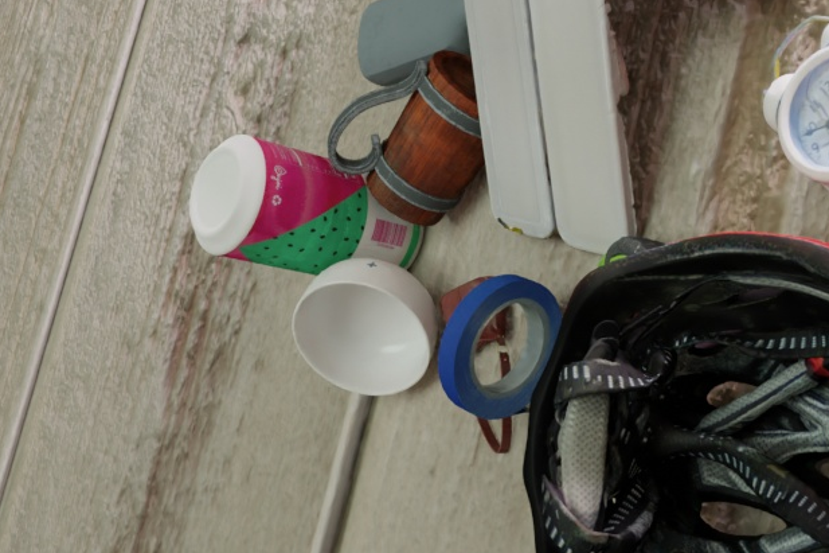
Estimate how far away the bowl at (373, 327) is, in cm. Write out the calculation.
Endpoints: (291, 325), (437, 325)
Real size ≈ 10.8 cm
Size in the image = 437 - 291 = 146 px
Focal length ≈ 1230 px
Depth = focal length · real size / size in the image = 1230 · 10.8 / 146 = 91.0 cm
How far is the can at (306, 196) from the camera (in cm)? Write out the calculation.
Endpoints: (190, 187), (424, 234)
Real size ≈ 18.0 cm
Size in the image = √((424 - 190)² + (234 - 187)²) = 239 px
Depth = focal length · real size / size in the image = 1230 · 18.0 / 239 = 92.6 cm
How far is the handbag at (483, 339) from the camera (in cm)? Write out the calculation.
Endpoints: (452, 289), (509, 449)
Real size ≈ 11.9 cm
Size in the image = √((509 - 452)² + (449 - 289)²) = 170 px
Depth = focal length · real size / size in the image = 1230 · 11.9 / 170 = 86.1 cm
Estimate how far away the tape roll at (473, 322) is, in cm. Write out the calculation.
Endpoints: (499, 274), (499, 419)
Real size ≈ 9.5 cm
Size in the image = 419 - 274 = 145 px
Depth = focal length · real size / size in the image = 1230 · 9.5 / 145 = 80.6 cm
